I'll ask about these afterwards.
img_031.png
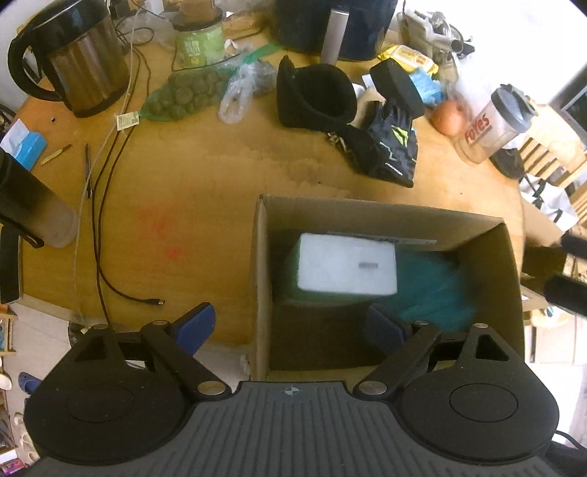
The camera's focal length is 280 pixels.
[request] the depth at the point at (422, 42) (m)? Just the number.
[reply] 0.447
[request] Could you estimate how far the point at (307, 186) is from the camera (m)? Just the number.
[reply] 0.387
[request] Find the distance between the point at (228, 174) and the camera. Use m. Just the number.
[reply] 0.379
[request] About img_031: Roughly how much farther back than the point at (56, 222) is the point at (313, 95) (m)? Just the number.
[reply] 0.123
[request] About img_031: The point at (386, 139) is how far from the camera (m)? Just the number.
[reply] 0.393
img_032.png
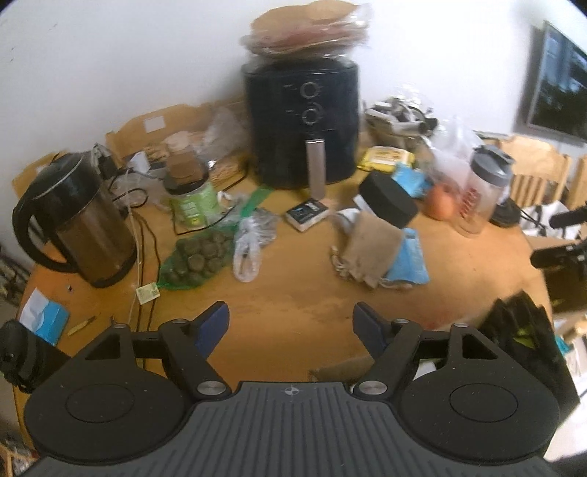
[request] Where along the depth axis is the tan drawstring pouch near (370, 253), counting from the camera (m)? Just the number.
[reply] 0.447
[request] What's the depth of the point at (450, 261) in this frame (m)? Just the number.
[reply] 0.449
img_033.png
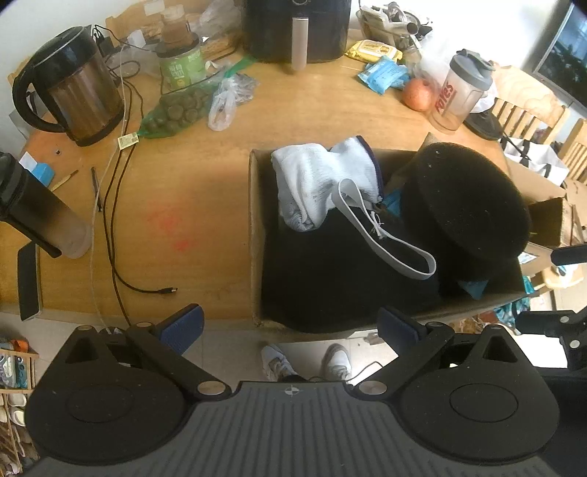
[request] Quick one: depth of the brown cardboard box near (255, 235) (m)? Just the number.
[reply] 0.212
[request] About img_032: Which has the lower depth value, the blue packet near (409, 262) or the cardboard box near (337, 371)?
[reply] cardboard box
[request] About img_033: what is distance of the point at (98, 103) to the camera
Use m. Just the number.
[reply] 0.402
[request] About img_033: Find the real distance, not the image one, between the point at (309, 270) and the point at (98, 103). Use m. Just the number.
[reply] 0.554
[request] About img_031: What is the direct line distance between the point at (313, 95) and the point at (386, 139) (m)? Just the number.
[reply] 0.138
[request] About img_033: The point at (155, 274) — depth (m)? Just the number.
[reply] 0.356
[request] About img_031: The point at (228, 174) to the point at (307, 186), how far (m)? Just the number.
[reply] 0.116
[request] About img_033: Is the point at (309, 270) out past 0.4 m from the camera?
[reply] No.
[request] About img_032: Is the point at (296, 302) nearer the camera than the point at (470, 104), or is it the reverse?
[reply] point at (296, 302)
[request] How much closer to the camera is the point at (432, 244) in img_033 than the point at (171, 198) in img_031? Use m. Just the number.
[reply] 0.183
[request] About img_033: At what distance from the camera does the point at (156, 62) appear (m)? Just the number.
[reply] 0.523
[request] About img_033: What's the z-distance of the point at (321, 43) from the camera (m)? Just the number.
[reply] 0.487
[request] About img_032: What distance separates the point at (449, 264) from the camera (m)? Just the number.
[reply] 0.447
